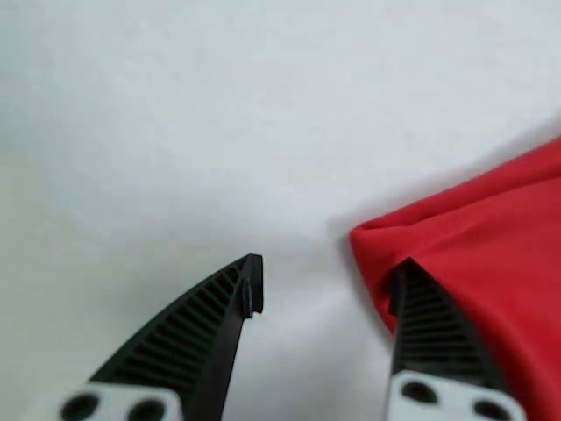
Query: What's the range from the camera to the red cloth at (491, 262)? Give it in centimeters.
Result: 13.0 cm
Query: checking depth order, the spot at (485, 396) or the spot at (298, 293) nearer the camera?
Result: The spot at (485, 396)
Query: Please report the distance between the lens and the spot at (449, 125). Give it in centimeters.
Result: 12.1 cm
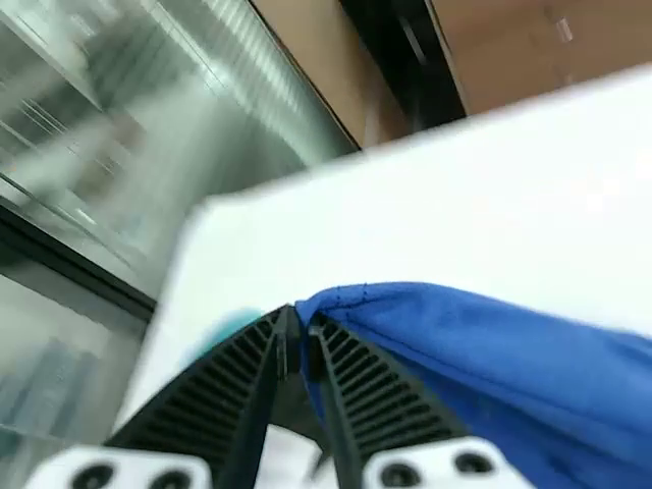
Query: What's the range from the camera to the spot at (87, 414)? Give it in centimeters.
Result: 58.0 cm
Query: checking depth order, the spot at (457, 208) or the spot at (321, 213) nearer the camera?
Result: The spot at (457, 208)
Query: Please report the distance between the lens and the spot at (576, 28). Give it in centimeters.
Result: 129.5 cm
